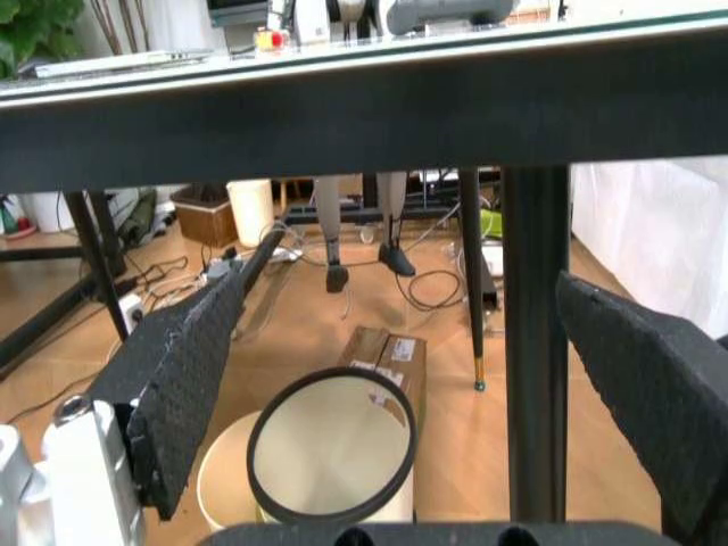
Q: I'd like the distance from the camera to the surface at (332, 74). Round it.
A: 0.18 m
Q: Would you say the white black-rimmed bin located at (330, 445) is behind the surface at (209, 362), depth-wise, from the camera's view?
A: yes
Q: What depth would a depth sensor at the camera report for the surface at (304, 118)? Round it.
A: 0.20 m
